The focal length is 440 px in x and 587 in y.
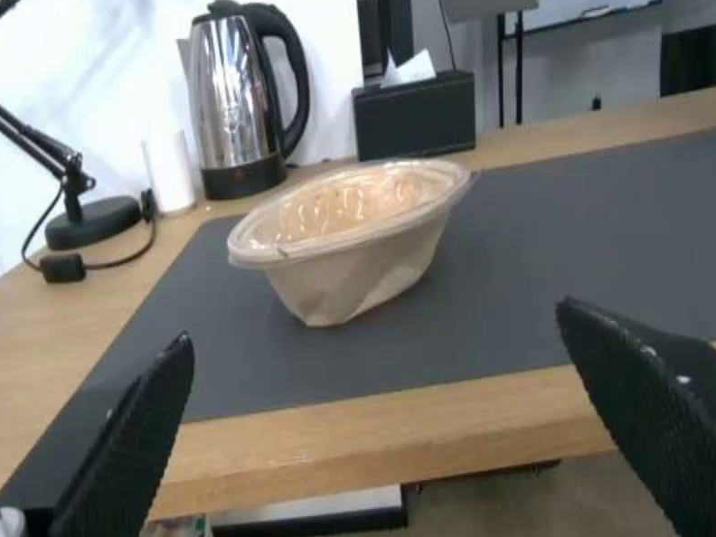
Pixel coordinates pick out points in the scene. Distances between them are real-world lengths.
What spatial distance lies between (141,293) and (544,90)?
278.8 centimetres

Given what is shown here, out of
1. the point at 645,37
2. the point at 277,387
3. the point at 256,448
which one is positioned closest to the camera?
the point at 256,448

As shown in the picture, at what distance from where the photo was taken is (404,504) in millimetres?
1278

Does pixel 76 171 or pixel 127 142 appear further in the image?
pixel 127 142

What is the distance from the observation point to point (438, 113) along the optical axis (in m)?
0.759

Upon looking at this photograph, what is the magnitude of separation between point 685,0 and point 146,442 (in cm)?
138.2

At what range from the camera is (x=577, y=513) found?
1.235 m

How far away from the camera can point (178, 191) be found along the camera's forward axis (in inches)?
27.95

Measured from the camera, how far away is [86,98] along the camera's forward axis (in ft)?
2.760

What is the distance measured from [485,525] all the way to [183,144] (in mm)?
1086

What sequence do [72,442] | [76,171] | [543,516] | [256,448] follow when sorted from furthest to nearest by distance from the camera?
[543,516] → [76,171] → [256,448] → [72,442]

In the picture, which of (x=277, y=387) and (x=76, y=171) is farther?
(x=76, y=171)

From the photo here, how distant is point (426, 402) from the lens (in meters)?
0.266

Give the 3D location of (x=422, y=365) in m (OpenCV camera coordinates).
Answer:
(0.043, 0.049, 0.296)

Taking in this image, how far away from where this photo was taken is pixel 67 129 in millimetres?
857

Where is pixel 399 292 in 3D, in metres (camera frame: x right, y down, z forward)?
(0.035, 0.015, 0.373)

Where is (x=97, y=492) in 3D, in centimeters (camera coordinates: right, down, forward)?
(-4.6, 3.0, 7.4)

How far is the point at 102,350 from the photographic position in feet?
1.242

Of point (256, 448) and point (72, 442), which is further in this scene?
point (256, 448)

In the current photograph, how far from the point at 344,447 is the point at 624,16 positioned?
299.0 cm

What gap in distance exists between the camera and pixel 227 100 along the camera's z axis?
28.05 inches

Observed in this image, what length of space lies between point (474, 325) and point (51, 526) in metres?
0.291

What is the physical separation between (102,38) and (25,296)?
46.5 cm
